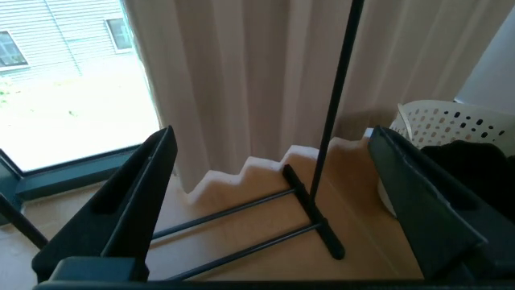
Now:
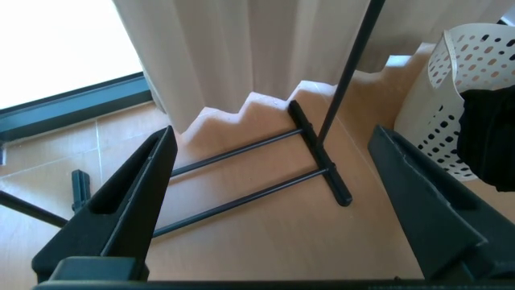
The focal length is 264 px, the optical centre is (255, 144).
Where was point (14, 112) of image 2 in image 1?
[41, 173]
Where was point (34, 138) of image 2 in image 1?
[51, 198]
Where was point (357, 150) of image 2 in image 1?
[346, 207]
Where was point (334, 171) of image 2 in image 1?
[326, 226]
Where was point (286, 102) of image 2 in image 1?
[279, 164]
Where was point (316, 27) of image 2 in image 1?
[302, 104]
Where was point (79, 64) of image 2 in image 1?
[104, 133]
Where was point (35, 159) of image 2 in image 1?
[50, 217]
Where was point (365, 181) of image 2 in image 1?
[356, 235]
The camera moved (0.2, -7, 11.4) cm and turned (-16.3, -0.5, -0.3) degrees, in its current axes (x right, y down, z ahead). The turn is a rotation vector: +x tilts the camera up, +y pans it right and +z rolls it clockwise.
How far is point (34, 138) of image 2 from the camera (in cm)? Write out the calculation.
Same point in image 1: (51, 198)
Lens distortion: small
Without the rotation = (51, 198) rotated by (16.3, 0.5, 0.3) degrees = (58, 121)
Disparity in x = 58 - 34 = 24 px
Pixels from centre = 58 - 255 = -197 px
Depth = (focal length · move right - pixels from centre · move ahead) / disparity = (264 · 0.2 - (-197) · 11.4) / 24 = (52.8 - (-2245.8)) / 24 = 2298.6 / 24 = 95.8 cm
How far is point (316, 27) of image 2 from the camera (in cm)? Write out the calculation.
Same point in image 1: (302, 104)
Lens distortion: small
Without the rotation = (302, 104) rotated by (16.3, 0.5, 0.3) degrees = (309, 22)
Disparity in x = 309 - 316 = -7 px, too small to triangulate
Estimated depth ≈ 84.3 cm
